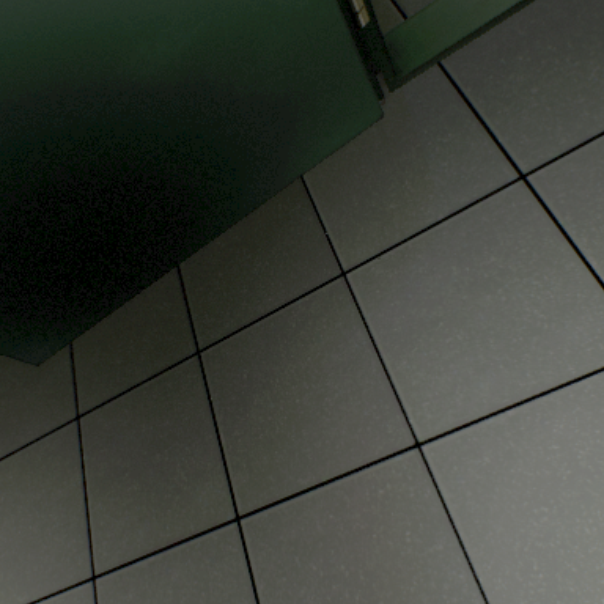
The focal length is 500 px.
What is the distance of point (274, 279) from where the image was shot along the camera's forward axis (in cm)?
150

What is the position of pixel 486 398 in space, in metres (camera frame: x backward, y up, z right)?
(-1.13, -0.22, 0.41)

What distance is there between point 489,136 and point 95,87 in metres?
0.98

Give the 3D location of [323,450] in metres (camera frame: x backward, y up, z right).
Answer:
(-1.24, -0.37, 0.05)

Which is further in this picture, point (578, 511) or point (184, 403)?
point (184, 403)

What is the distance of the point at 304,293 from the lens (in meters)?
1.43

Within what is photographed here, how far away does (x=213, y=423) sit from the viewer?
1397 mm

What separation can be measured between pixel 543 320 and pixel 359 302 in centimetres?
44

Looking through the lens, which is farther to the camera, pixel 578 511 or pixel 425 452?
pixel 425 452

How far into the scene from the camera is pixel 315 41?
1.24m

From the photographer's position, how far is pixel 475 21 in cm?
151

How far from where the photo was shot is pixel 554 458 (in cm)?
103

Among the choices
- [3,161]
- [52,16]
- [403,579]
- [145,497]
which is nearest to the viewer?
[52,16]

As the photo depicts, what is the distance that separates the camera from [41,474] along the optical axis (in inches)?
63.0

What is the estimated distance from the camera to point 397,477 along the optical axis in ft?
3.74

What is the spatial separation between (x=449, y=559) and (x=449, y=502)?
0.11 meters

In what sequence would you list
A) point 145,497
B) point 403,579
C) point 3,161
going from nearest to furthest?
1. point 403,579
2. point 3,161
3. point 145,497

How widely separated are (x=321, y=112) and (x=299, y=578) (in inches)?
46.9

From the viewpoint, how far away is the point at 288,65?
4.13 ft

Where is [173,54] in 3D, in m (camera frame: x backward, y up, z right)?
(-1.13, 0.54, -0.28)

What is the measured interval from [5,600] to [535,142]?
2.01m

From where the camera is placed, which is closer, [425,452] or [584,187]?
[425,452]

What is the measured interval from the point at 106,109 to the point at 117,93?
1.8 inches
